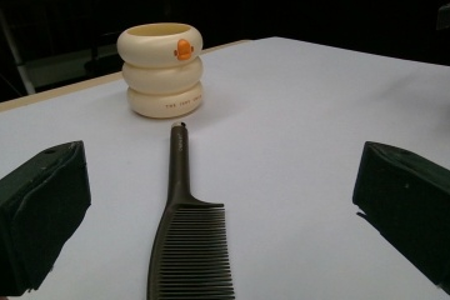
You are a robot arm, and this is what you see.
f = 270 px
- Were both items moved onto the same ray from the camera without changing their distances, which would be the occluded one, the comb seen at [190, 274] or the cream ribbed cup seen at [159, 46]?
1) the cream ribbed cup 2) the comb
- 1)
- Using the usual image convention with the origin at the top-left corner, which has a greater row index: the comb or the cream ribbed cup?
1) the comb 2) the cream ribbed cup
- 1)
